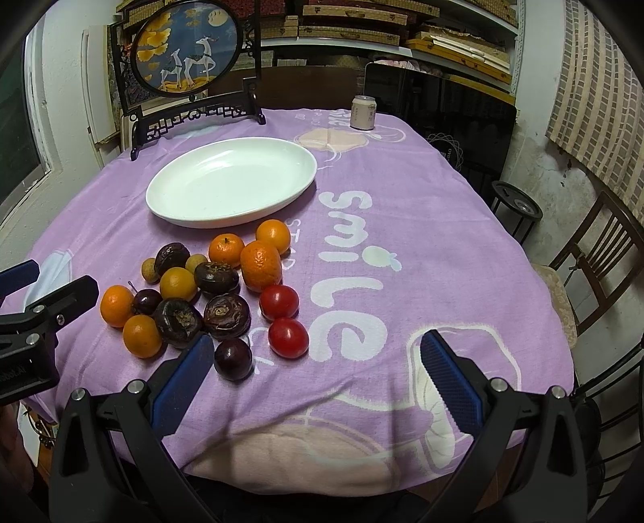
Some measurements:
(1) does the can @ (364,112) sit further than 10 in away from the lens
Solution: yes
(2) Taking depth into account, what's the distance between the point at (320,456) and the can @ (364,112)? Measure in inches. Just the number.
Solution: 26.2
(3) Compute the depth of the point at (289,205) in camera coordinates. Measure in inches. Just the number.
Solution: 12.5
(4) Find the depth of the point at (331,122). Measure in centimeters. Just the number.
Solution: 61.2
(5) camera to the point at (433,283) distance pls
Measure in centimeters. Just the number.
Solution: 23.2
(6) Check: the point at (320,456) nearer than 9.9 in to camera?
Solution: yes
